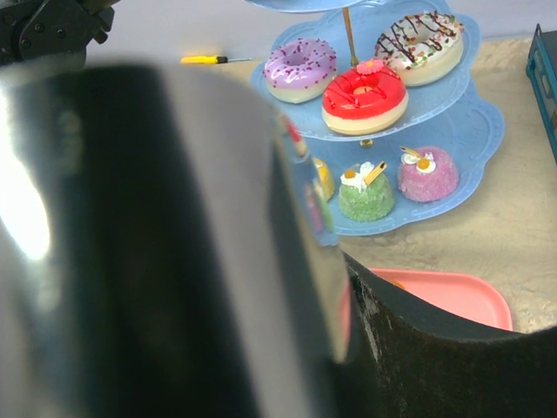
If you cut the photo in half but wanted to keep the pink cupcake, which half would you throw away, left or right?
left
Is the red glazed doughnut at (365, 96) lost if only the right half of the frame is kept?
no
